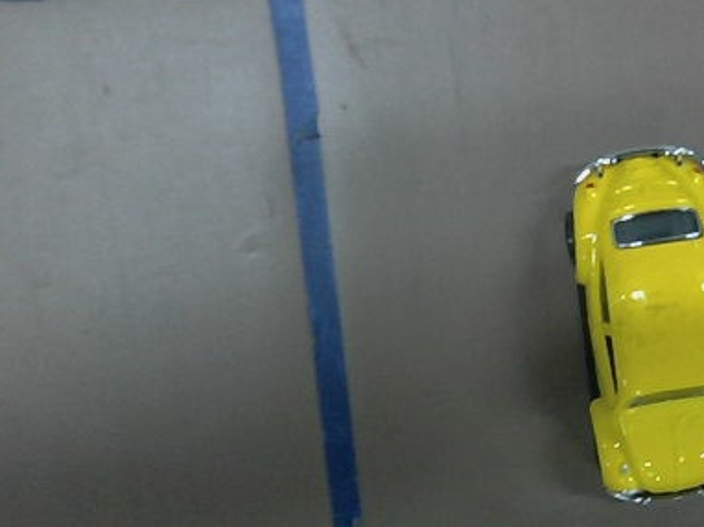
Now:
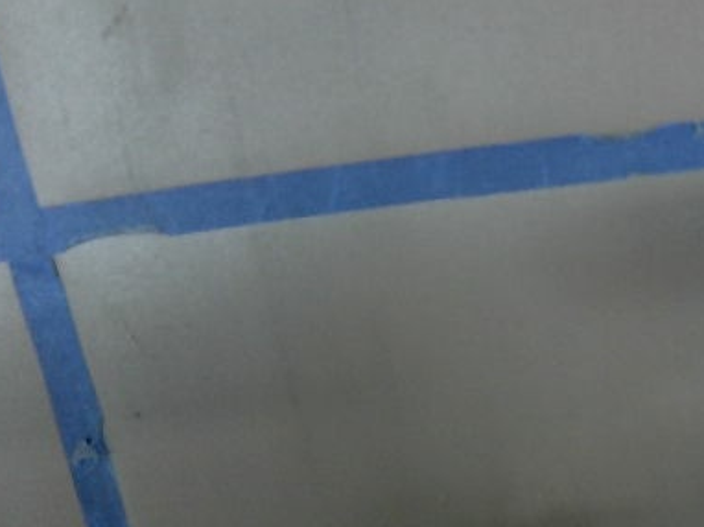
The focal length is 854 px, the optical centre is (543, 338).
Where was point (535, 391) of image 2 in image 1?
[632, 103]
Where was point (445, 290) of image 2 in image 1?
[573, 24]
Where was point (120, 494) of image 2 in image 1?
[328, 170]
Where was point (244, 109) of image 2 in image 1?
out of view
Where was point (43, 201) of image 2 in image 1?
out of view
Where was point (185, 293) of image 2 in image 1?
[390, 17]
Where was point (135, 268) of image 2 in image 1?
out of view
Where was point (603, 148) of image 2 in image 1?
out of view
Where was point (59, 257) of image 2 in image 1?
out of view
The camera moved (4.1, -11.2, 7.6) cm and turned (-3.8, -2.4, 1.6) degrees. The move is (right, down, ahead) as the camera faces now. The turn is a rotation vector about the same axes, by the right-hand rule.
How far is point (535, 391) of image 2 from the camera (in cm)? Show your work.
In image 1: (632, 103)
Lens distortion: small
Without the rotation = (632, 103) rotated by (3.8, 2.4, -1.6) degrees = (663, 36)
Disparity in y = 36 − 391 = -355 px
Pixels from centre = 36 − 338 = -302 px
Depth = (focal length × move down − pixels from centre × move ahead) / disparity = (854 × (-11.2) − (-302) × 7.6) / (-355) = (-9564.8 − (-2295.2)) / (-355) = -7269.6 / (-355) = 20.5 cm
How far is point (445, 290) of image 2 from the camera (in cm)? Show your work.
In image 1: (573, 24)
Lens distortion: small
Without the rotation = (573, 24) rotated by (3.8, 2.4, -1.6) degrees = (600, -44)
Disparity in y = -44 − 290 = -334 px
Pixels from centre = -44 − 338 = -382 px
Depth = (focal length × move down − pixels from centre × move ahead) / disparity = (854 × (-11.2) − (-382) × 7.6) / (-334) = (-9564.8 − (-2903.2)) / (-334) = -6661.6 / (-334) = 19.9 cm
